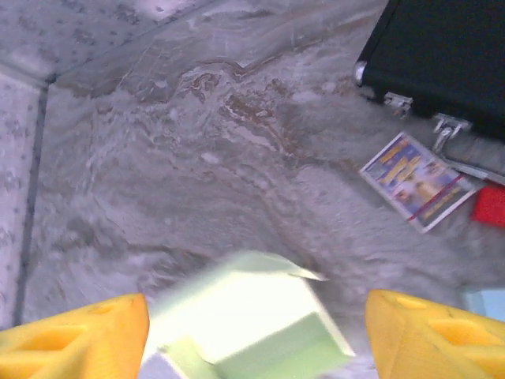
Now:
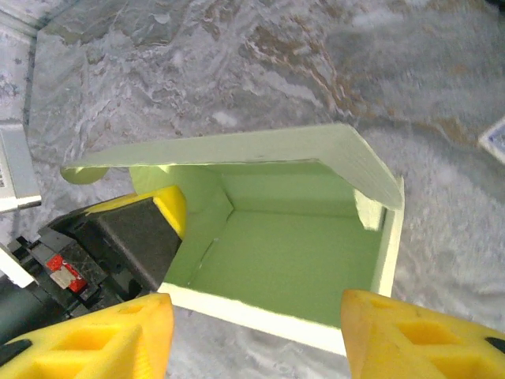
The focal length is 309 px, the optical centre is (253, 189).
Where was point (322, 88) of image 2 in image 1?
[275, 138]
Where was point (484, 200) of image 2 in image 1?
[367, 206]
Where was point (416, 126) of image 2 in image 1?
[330, 163]
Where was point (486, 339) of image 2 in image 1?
on the gripper
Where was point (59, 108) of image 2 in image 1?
[70, 148]
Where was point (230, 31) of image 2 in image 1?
[212, 97]
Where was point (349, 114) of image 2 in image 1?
[292, 155]
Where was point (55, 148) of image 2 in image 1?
[67, 180]
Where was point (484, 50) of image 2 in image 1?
[364, 119]
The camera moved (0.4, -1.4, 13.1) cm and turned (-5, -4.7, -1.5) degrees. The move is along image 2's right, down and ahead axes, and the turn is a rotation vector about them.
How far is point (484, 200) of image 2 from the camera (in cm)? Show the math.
In image 1: (367, 206)
Lens distortion: small
Corrected for the turn = (367, 206) rotated by (5, 4.7, 1.5) degrees = (396, 183)
Parallax in x = 396 - 484 = -88 px
Pixels from centre = 396 - 253 = 143 px
Depth = (focal length × move right - pixels from centre × move ahead) / parallax = (309 × 0.4 - 143 × 13.1) / (-88) = (123.6 - 1873.3) / (-88) = -1749.7 / (-88) = 19.9 cm
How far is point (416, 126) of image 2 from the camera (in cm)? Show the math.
In image 1: (330, 163)
Lens distortion: small
Corrected for the turn = (330, 163) rotated by (5, 4.7, 1.5) degrees = (360, 137)
Parallax in x = 360 - 416 = -56 px
Pixels from centre = 360 - 253 = 107 px
Depth = (focal length × move right - pixels from centre × move ahead) / parallax = (309 × 0.4 - 107 × 13.1) / (-56) = (123.6 - 1401.7) / (-56) = -1278.1 / (-56) = 22.8 cm
